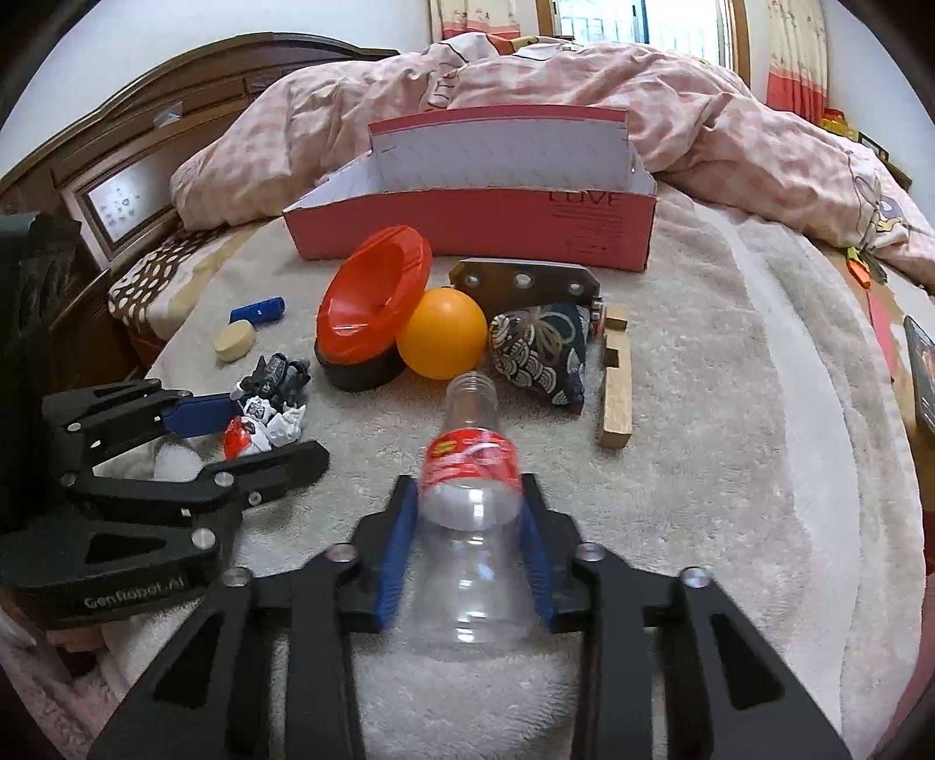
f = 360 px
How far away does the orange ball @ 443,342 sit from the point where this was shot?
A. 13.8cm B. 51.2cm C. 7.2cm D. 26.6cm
A.
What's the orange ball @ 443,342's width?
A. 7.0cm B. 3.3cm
B.
